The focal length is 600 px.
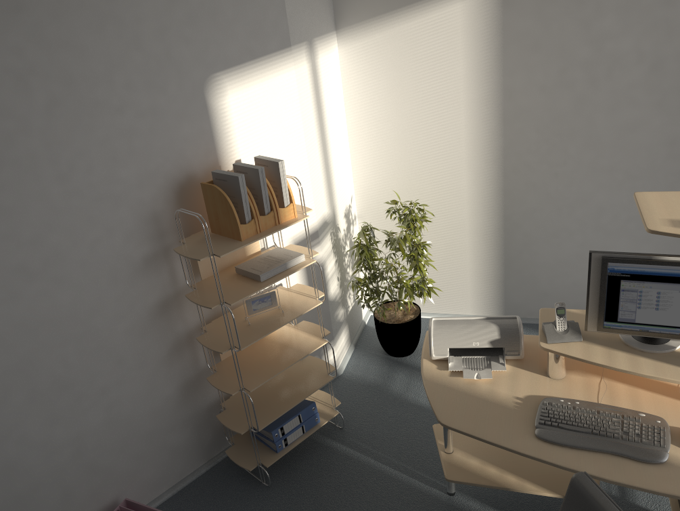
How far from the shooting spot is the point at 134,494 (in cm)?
313

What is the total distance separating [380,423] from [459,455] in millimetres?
765

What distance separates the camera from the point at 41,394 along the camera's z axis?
8.74 ft

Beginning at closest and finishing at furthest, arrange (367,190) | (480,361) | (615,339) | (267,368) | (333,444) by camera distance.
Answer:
(615,339) < (480,361) < (267,368) < (333,444) < (367,190)

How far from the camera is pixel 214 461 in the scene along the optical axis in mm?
3452

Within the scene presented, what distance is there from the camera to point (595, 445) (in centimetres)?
224

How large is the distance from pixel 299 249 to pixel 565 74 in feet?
6.38

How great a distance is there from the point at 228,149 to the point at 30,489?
1847mm

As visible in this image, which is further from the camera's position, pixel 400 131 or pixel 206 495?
pixel 400 131

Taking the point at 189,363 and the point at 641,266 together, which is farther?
the point at 189,363

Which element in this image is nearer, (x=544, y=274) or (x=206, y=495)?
(x=206, y=495)

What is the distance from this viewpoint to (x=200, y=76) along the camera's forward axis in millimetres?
2896

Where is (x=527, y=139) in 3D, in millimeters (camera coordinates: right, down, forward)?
(1208, -748, 3868)

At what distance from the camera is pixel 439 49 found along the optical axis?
379 cm

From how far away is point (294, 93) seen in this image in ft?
10.9

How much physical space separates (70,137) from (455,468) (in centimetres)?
227

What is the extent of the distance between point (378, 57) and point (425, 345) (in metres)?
1.98

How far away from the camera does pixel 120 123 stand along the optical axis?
8.74ft

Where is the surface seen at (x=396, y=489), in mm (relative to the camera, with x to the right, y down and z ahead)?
(293, 1218, 3129)

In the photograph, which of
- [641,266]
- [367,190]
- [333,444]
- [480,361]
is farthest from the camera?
[367,190]

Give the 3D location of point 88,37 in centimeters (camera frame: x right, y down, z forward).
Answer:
(-104, -90, 249)

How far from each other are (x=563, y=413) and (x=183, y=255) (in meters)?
1.76

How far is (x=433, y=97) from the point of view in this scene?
3.93 m
